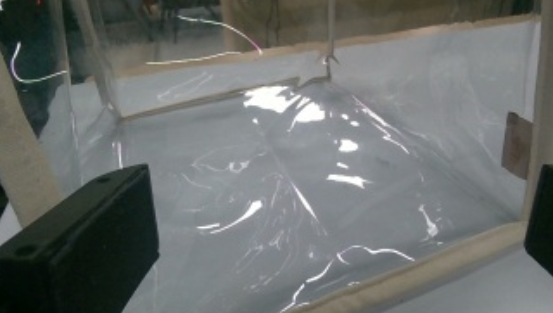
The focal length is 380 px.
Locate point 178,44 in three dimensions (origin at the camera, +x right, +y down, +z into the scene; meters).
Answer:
(-0.096, -0.112, 0.383)

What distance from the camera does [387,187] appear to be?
0.726 feet

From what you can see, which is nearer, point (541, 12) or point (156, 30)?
point (541, 12)

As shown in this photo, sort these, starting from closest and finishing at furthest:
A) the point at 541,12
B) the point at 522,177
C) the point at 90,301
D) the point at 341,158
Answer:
the point at 90,301 → the point at 541,12 → the point at 522,177 → the point at 341,158

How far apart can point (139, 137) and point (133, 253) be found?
23.3 cm

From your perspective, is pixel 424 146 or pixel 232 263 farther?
pixel 424 146

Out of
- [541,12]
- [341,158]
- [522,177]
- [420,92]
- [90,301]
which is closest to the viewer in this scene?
[90,301]

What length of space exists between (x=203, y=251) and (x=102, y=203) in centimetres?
12.4

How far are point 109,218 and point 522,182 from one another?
0.641 ft

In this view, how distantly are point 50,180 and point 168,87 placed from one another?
296mm

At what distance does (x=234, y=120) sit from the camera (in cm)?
31.1

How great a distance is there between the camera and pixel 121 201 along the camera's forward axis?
7.8cm

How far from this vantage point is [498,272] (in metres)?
0.162

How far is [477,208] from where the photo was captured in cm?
20.0

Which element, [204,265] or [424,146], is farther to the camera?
[424,146]

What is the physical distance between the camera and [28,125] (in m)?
0.091

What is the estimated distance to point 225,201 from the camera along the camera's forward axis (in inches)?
8.83

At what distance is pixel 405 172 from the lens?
233 millimetres

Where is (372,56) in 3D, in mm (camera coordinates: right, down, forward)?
(111, -115, 428)

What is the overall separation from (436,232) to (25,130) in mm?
177

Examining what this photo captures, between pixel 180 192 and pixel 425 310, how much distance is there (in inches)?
6.05

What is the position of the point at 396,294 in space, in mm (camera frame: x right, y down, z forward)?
(52, 60, 157)

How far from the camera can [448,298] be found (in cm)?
15.4
